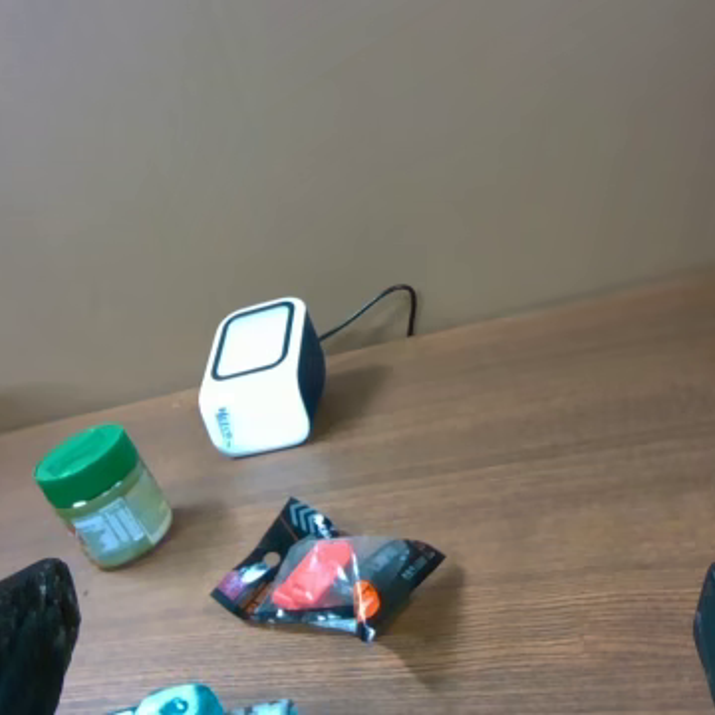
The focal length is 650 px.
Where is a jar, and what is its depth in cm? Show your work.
Location: (96, 479)
Edge pixels: (69, 440), (145, 554)
Apparent span = √((145 - 69)² + (554 - 440)²) = 137 px
Physical span ≈ 9.7 cm
Distance = focal length · physical span / apparent span = 650 · 9.7 / 137 = 46.0 cm
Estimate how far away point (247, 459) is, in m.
0.536
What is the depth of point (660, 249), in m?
0.581
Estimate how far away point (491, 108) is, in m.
0.545
